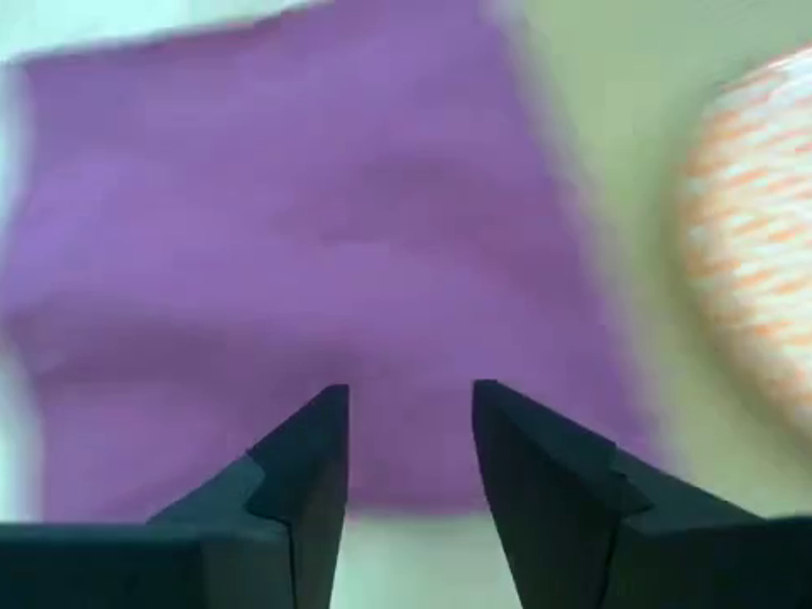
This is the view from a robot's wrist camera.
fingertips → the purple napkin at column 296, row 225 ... 14 centimeters
